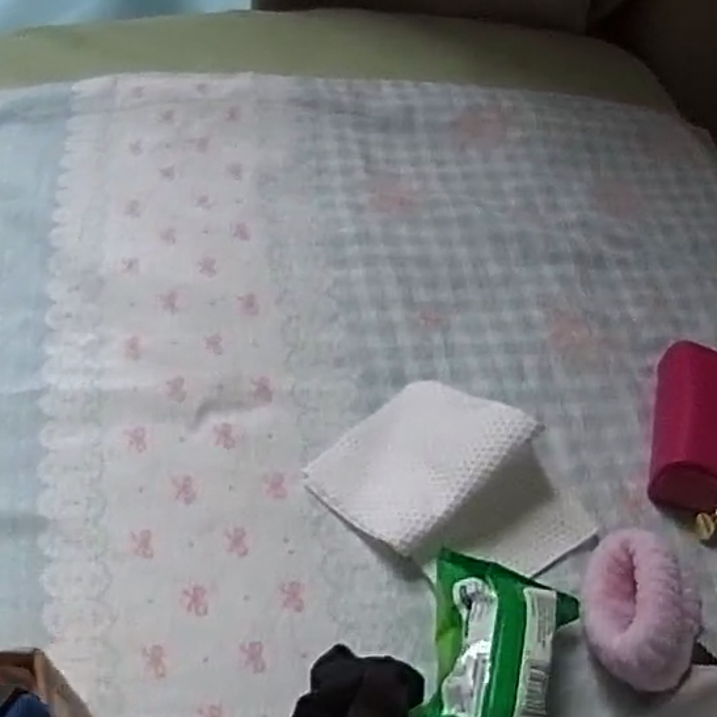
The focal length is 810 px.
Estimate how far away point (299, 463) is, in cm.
47.6
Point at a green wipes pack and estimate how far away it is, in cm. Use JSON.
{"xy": [501, 663], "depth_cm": 37.2}
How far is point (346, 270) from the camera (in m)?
0.56
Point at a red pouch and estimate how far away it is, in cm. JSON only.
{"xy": [711, 441], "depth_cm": 46.5}
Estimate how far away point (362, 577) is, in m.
0.45
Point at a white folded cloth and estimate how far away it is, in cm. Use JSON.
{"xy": [431, 480], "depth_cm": 44.9}
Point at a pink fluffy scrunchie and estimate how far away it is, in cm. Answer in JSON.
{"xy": [641, 608], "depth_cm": 40.4}
